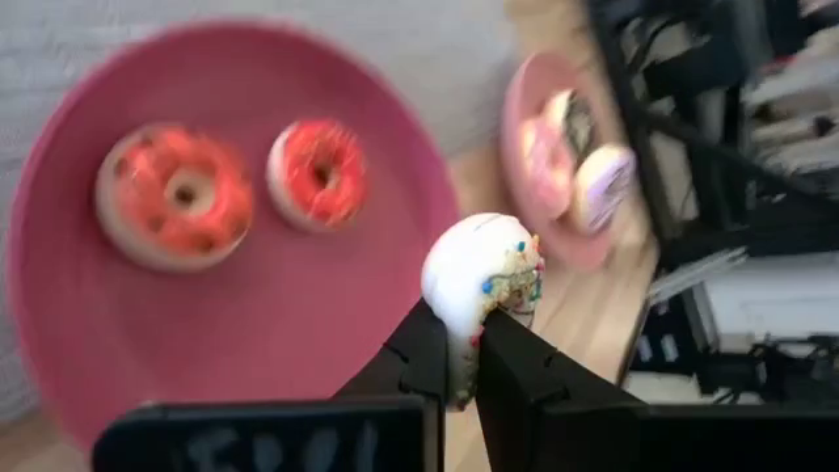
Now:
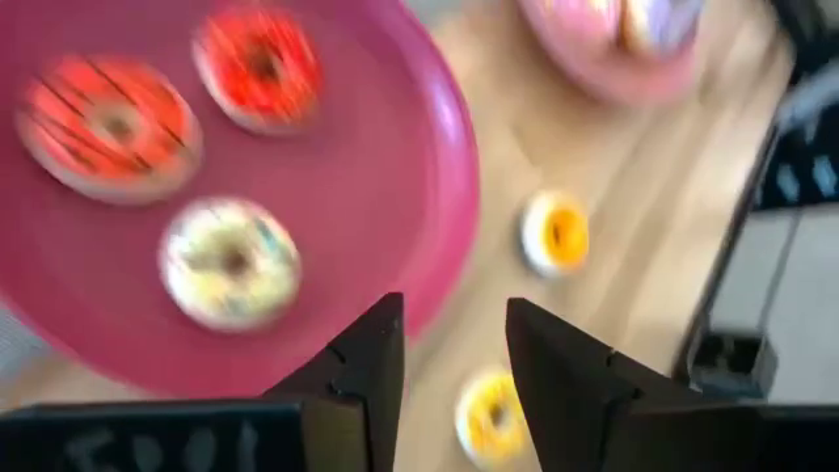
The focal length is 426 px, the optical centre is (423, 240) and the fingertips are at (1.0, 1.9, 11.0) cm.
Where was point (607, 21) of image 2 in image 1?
[563, 198]
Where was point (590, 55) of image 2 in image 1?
[547, 220]
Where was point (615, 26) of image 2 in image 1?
[566, 203]
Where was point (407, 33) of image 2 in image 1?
[428, 168]
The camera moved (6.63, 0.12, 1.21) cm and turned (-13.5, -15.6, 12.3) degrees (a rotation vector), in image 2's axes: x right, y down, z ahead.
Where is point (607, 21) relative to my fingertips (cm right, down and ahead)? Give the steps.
Match in image 1: (563, 198)
Lens distortion: small
Without the rotation = (563, 198) rotated by (13.5, 15.6, -12.3) degrees = (695, 28)
Parallax in x = 695 − 607 = 88 px
Pixels from centre = 695 − 423 = 272 px
Depth = (focal length × move right − pixels from centre × move ahead) / parallax = (426 × 6.63 − 272 × 1.21) / 88 = (2824.38 − 329.12) / 88 = 2495.26 / 88 = 28.4 cm
Right of the camera ≈ 12.4 cm
Down from the camera ≈ -14.8 cm
Offset = (right, down, depth) − fingertips = (12.4, -14.8, 28.4) − (1.0, 1.9, 11.0) = (11.4, -16.7, 17.4) cm
If I closed now, would that point be between the fingertips? no
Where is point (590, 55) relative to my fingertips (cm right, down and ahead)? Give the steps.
Match in image 1: (547, 220)
Lens distortion: small
Without the rotation = (547, 220) rotated by (13.5, 15.6, -12.3) degrees = (677, 61)
Parallax in x = 677 − 590 = 87 px
Pixels from centre = 677 − 423 = 254 px
Depth = (focal length × move right − pixels from centre × move ahead) / parallax = (426 × 6.63 − 254 × 1.21) / 87 = (2824.38 − 307.34) / 87 = 2517.04 / 87 = 28.9 cm
Right of the camera ≈ 11.5 cm
Down from the camera ≈ -12.7 cm
Offset = (right, down, depth) − fingertips = (11.5, -12.7, 28.9) − (1.0, 1.9, 11.0) = (10.5, -14.6, 17.9) cm
If I closed now, would that point be between the fingertips? no
